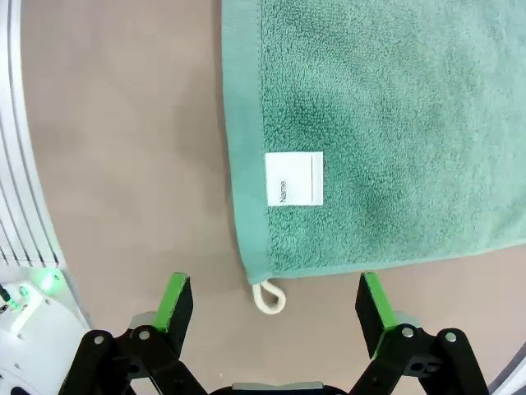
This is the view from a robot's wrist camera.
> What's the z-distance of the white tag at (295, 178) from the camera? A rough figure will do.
16 centimetres
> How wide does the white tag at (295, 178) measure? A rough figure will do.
3 centimetres
